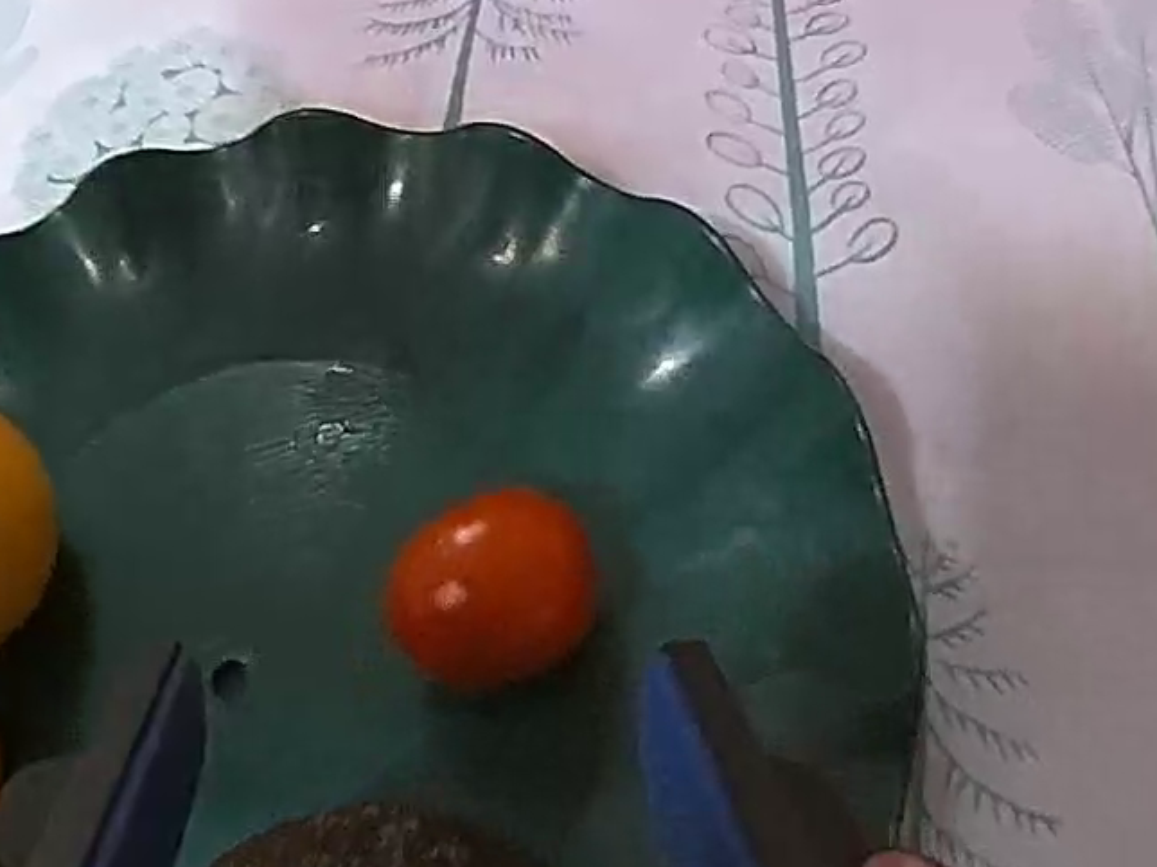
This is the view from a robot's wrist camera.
Is the red tomato near (489, 591) narrow enough to be grasped by fingers that can open only to 2 cm? (Y/N)
N
Could you work out how the red tomato near (489, 591) must move to reach the scalloped dark green plate near (270, 349), in terms of the camera's left/right, up/down and forward/back? In cm, please.
left 4.4 cm, up 4.2 cm and forward 6.2 cm
